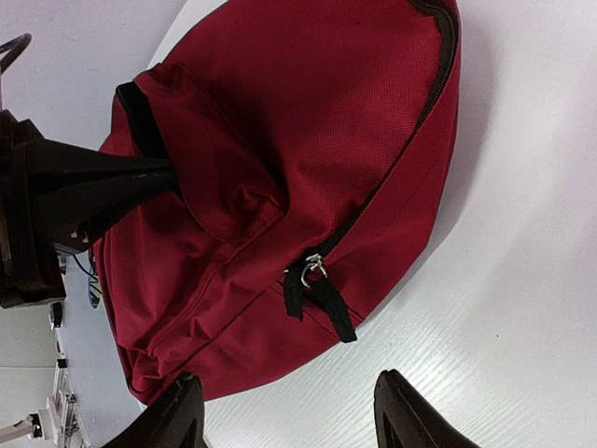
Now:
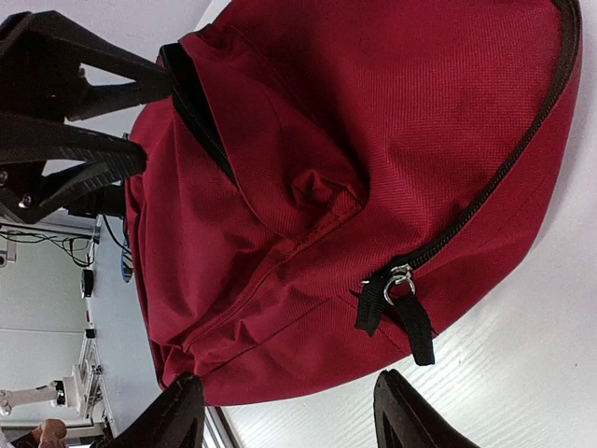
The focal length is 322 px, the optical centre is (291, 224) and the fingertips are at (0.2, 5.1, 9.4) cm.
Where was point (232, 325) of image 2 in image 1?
[188, 323]
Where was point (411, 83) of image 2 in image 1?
[316, 112]
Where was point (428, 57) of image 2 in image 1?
[330, 88]
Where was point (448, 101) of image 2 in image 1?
[344, 123]
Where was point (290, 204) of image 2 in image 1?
[227, 214]
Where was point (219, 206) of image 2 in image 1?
[170, 220]
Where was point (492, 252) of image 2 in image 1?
[393, 241]
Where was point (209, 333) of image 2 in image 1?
[169, 334]
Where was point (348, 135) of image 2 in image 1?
[271, 157]
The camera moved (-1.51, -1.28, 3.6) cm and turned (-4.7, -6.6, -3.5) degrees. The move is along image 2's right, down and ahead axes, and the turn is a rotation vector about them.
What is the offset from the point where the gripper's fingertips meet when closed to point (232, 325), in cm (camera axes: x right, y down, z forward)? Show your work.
Same point in image 1: (188, 323)
Lens distortion: too large to triangulate
Depth ≈ 18.4 cm
Right of the camera ≈ -3.5 cm
Down from the camera ≈ 6.0 cm
From the fingertips = (right, down, depth) - fingertips = (-3.5, 6.0, 18.4) - (0.2, 5.1, 9.4) = (-3.7, 0.9, 9.0) cm
Between the fingers? no
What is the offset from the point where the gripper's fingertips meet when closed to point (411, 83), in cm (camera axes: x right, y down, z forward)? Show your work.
Same point in image 1: (316, 112)
Lens distortion: too large to triangulate
Depth ≈ 12.1 cm
Right of the camera ≈ 5.1 cm
Down from the camera ≈ -6.0 cm
From the fingertips = (right, down, depth) - fingertips = (5.1, -6.0, 12.1) - (0.2, 5.1, 9.4) = (4.9, -11.1, 2.7) cm
Between the fingers? no
